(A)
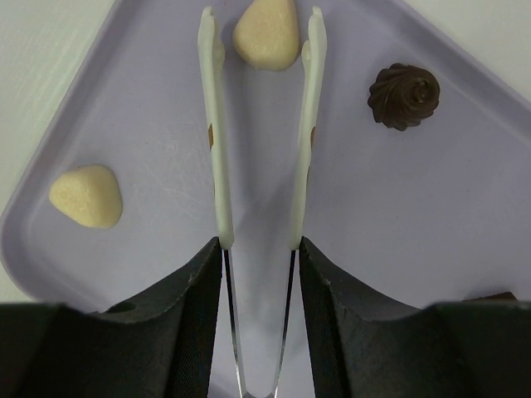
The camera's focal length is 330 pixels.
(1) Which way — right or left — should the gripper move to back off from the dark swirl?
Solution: left
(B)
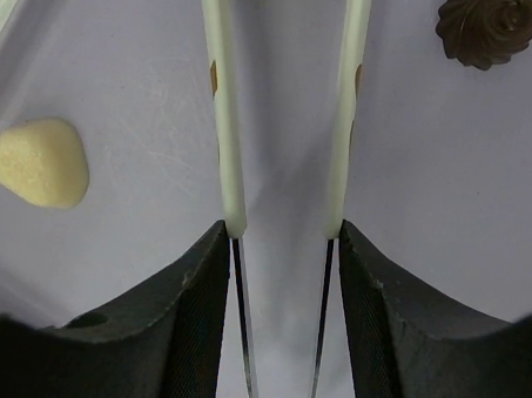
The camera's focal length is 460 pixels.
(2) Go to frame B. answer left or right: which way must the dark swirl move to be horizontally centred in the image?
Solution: left
